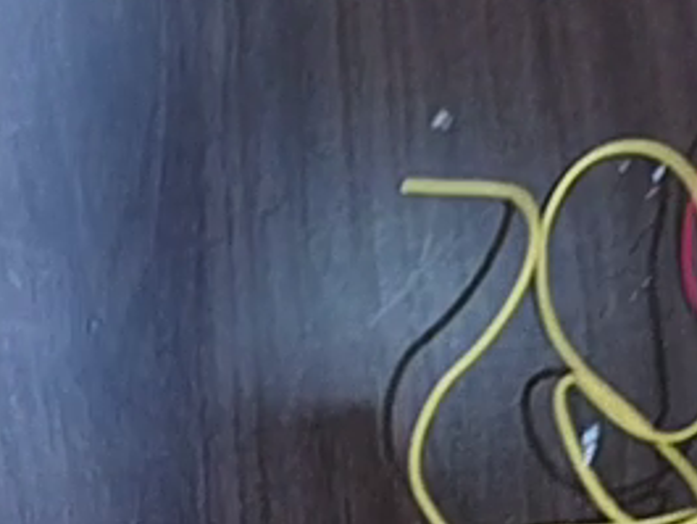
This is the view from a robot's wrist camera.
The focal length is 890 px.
The actual distance between the surface at <485, 272> and the surface at <332, 467> is close to 51 millimetres.
The z-distance from the camera to the surface at <261, 77> is 179 millimetres.
A straight line from the surface at <674, 280> to the surface at <43, 53> would be 143 millimetres long.
